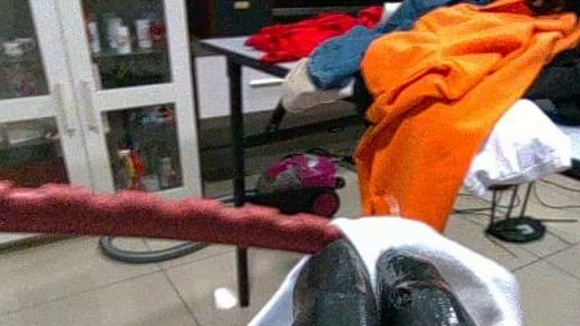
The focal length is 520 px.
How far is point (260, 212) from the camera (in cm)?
9.6
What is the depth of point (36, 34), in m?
1.382
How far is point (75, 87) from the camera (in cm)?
146.6
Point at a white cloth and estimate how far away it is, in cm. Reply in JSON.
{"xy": [526, 148], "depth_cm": 57.8}
